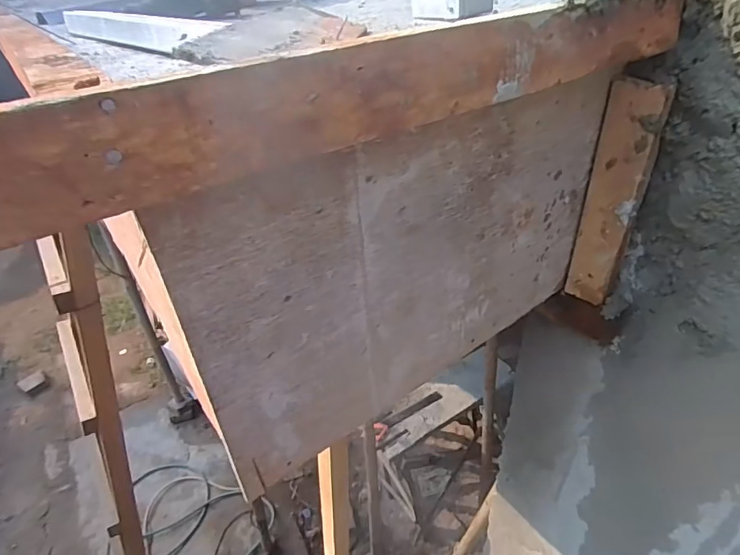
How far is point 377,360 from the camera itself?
0.501 metres

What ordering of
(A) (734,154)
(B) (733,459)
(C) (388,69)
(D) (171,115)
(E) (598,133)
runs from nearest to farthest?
(D) (171,115) < (C) (388,69) < (A) (734,154) < (E) (598,133) < (B) (733,459)

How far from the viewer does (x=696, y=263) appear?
1.899 ft

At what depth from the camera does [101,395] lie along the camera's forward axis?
4.558ft

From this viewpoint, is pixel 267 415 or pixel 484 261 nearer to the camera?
pixel 267 415

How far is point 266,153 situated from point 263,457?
11.96 inches

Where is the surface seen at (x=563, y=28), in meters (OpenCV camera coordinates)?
(0.159, -0.205, 0.395)

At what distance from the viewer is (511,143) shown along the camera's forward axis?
48.3cm

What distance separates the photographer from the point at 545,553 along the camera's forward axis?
1.117 metres

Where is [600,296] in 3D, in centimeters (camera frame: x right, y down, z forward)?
(32.6, 2.7, 67.7)

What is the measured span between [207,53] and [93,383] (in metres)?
1.237

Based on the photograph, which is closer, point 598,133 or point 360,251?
point 360,251

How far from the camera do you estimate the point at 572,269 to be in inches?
27.01

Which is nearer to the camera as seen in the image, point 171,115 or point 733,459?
point 171,115

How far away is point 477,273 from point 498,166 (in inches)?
4.86

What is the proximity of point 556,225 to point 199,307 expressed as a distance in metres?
0.464

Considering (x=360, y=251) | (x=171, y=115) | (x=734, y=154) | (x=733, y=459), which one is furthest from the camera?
(x=733, y=459)

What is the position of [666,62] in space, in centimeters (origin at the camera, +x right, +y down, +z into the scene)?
(32.0, -23.2, 51.7)

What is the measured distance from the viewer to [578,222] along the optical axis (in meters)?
0.648

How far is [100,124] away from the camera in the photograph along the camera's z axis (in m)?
0.229

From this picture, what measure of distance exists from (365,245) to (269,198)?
10.8 cm

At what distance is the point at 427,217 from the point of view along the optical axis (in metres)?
0.454

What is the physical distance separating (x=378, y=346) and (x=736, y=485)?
0.559 m
